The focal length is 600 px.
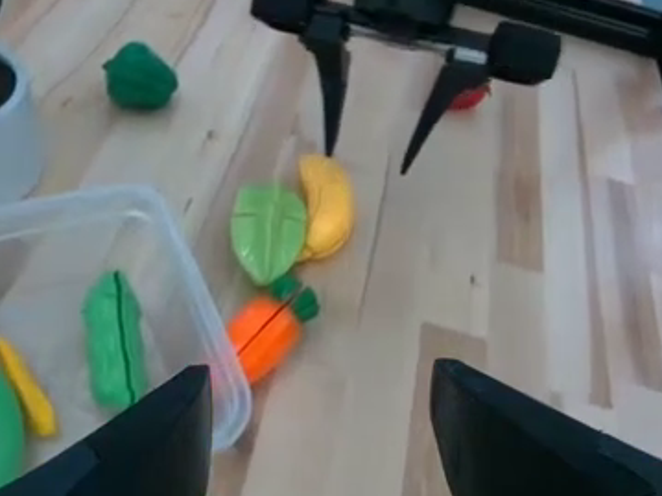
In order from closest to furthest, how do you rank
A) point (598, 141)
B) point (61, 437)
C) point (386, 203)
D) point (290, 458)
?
point (61, 437) < point (290, 458) < point (386, 203) < point (598, 141)

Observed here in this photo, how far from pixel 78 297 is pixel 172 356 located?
72 mm

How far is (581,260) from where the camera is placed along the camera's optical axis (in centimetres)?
49.2

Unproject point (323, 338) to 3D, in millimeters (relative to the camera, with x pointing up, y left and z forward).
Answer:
(-59, 6, 389)

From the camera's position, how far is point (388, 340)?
400 millimetres

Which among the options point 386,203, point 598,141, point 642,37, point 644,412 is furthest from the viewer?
point 642,37

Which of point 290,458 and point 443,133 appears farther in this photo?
point 443,133

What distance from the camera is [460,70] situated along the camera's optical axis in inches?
14.72

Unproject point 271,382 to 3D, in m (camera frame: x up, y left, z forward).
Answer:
(-0.082, 0.037, 0.359)

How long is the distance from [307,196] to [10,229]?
0.677 feet

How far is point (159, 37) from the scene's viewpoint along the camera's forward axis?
0.547 metres

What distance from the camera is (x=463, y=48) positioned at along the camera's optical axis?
0.378m

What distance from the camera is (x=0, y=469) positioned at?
25.2 centimetres

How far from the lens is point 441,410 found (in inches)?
4.03

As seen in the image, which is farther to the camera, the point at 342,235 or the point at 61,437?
the point at 342,235

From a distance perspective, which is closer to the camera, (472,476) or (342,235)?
(472,476)

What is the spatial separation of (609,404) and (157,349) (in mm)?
298

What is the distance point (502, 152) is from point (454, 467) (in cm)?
49.4

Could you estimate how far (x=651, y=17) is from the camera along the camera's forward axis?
734mm

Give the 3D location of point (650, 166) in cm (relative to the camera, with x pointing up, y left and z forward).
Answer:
(7.4, -29.3, 59.4)

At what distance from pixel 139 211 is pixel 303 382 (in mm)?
144

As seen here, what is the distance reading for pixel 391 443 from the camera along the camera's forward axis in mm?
354

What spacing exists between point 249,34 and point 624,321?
0.411m
